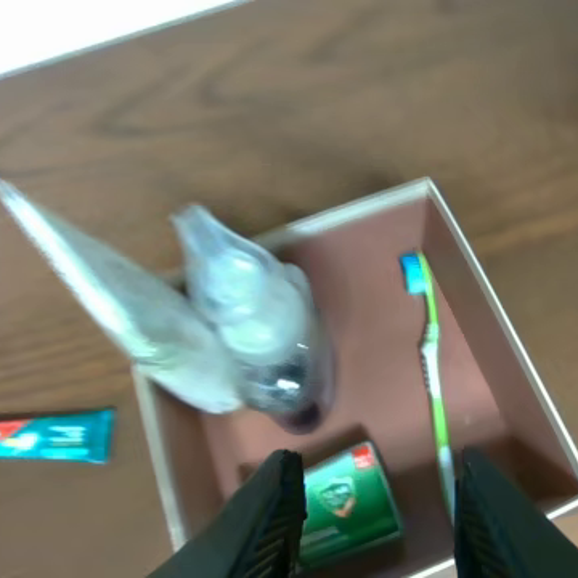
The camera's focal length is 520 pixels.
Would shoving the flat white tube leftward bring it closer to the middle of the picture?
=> no
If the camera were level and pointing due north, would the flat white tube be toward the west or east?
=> west
